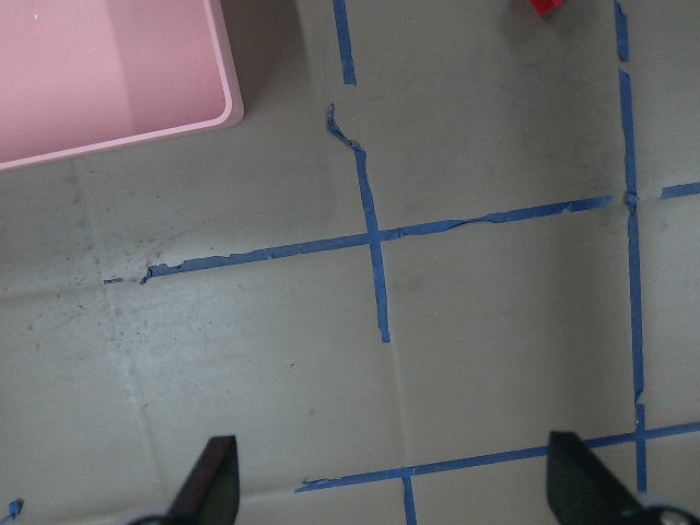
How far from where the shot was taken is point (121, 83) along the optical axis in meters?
0.431

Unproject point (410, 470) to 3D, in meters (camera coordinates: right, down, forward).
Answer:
(0.059, 0.209, 0.510)

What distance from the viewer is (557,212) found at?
46.5cm

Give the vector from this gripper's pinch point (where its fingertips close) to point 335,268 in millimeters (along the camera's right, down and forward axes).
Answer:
(-28, -52, 309)

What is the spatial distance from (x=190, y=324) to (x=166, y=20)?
0.265 metres

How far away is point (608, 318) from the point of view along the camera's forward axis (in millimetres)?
485

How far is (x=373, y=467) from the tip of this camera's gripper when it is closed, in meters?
0.378

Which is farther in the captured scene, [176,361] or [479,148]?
[176,361]

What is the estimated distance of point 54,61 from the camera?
42.6cm

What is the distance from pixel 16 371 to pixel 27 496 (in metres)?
0.133

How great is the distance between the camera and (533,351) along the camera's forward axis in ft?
1.605

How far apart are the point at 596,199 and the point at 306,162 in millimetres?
265

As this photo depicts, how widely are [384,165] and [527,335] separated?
211mm

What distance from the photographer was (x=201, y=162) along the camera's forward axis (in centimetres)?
44.8

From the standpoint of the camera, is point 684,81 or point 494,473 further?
point 494,473

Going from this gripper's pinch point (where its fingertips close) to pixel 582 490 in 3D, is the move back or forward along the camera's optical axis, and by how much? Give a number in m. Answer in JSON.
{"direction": "back", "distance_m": 0.037}

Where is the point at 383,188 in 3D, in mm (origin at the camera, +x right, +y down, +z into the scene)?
(28, -66, 456)

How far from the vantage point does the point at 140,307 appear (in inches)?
18.57

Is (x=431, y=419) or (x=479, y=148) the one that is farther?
(x=431, y=419)

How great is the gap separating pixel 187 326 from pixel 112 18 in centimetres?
27.3

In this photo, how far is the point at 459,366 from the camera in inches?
19.30

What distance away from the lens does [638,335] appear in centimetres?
48.9

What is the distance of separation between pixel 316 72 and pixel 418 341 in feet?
0.854

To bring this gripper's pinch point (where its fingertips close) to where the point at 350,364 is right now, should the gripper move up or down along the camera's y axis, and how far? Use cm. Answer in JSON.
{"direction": "down", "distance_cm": 4.0}

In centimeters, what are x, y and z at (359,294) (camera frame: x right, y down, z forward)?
(0.7, 3.0, 47.4)
